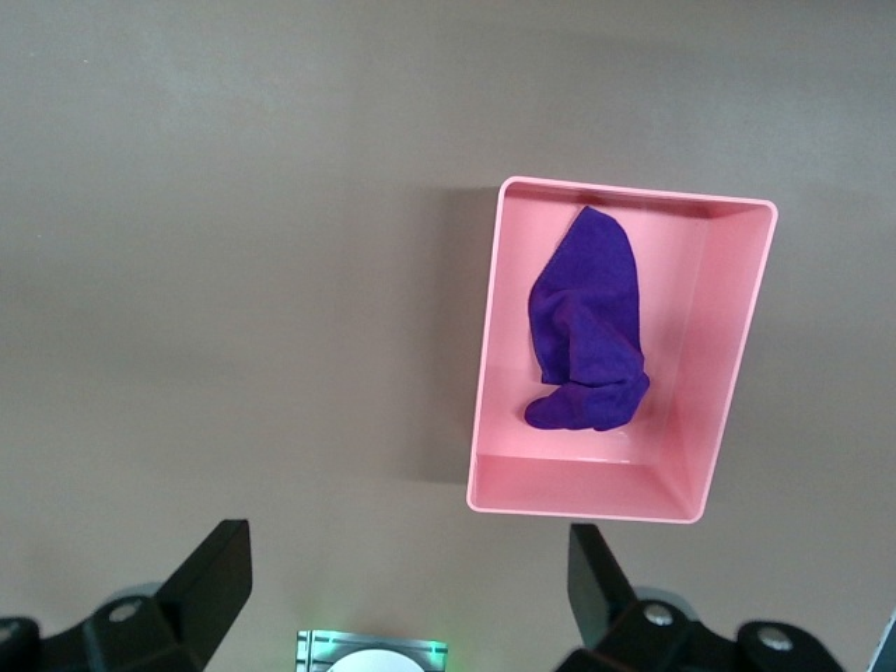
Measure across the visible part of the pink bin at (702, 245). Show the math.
Actual size ≈ 24.9 cm
Edges: (483, 341), (736, 368)
Apparent size = √((736 - 483)² + (368 - 341)²) = 254 px
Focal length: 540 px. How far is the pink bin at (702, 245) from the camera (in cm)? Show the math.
Distance from the camera = focal length × actual size / apparent size = 540 × 24.9 / 254 = 52.9 cm
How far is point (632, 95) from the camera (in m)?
0.522
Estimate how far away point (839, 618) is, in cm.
70.8
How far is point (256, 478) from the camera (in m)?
0.633
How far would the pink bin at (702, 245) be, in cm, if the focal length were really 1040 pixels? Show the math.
Distance from the camera = focal length × actual size / apparent size = 1040 × 24.9 / 254 = 102.0 cm
